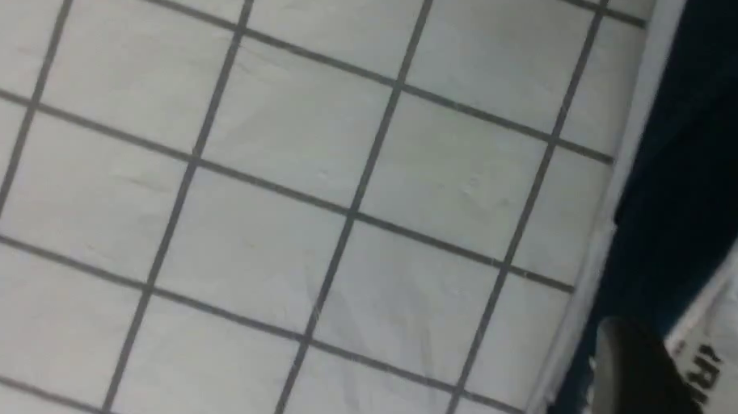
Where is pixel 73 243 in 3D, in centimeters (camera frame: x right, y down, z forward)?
(-8.7, 1.1, 22.5)

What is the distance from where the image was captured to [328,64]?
8.59 inches

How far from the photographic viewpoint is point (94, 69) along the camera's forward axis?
223 mm

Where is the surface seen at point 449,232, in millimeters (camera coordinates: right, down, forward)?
(24, 8, 218)

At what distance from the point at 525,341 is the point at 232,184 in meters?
0.099

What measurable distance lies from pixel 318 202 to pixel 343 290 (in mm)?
27

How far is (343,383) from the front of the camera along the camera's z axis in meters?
0.221

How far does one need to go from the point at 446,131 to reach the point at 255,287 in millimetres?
73

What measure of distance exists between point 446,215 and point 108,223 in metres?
0.101

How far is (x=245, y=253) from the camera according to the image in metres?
0.222

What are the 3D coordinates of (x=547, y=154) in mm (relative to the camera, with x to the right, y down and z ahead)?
(53, -16, 214)

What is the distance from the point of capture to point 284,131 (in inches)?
8.68

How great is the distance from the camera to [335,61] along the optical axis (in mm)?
218

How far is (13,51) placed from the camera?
0.223 m

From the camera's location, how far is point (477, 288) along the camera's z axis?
21.7cm

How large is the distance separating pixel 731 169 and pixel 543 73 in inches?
2.39

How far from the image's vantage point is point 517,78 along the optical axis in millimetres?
214

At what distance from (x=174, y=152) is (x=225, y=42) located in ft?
0.119
